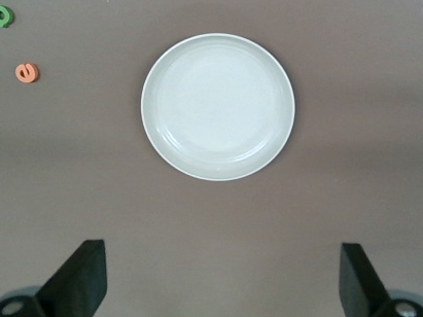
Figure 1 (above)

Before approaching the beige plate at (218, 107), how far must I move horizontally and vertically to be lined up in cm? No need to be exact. Left by 3 cm, up by 2 cm
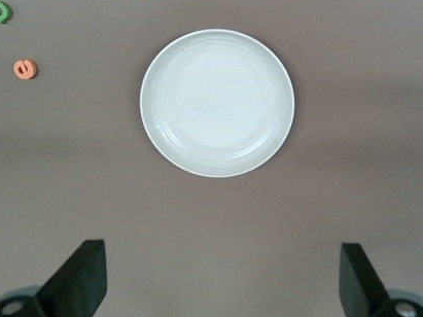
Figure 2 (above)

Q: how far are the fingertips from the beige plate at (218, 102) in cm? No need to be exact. Approx. 38 cm
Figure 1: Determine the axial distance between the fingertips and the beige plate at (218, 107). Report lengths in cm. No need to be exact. Approx. 38 cm
